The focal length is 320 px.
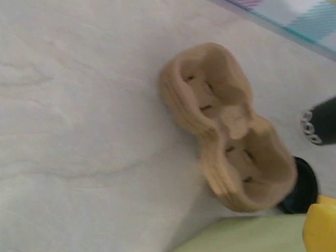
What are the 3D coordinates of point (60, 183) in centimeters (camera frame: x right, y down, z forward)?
(-12.2, 6.4, 36.1)

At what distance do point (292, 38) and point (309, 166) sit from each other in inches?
11.32

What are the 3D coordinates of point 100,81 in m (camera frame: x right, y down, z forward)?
(-0.089, -0.059, 0.418)

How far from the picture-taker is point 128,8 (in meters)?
0.47

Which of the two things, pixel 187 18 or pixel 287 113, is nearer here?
pixel 187 18

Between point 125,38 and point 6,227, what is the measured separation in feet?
0.93

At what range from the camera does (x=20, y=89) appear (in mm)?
364

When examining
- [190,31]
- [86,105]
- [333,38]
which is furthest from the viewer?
[333,38]

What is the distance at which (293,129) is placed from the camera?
570 mm

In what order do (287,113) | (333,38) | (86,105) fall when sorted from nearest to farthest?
(86,105) → (287,113) → (333,38)

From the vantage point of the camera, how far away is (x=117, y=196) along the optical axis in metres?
0.39

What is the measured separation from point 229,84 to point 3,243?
32.4cm

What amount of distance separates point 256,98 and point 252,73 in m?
0.05

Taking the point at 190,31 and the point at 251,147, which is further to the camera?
the point at 190,31

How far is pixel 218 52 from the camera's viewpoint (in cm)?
42.3

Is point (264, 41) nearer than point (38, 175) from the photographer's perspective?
No

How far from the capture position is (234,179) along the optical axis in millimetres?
379

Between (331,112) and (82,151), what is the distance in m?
0.38

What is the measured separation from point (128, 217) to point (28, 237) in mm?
114

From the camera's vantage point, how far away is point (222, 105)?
443 mm

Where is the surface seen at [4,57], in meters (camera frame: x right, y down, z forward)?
(-0.196, -0.081, 0.364)

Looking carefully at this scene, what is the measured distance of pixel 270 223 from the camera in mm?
349

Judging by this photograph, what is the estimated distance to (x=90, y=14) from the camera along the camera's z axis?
43.7cm
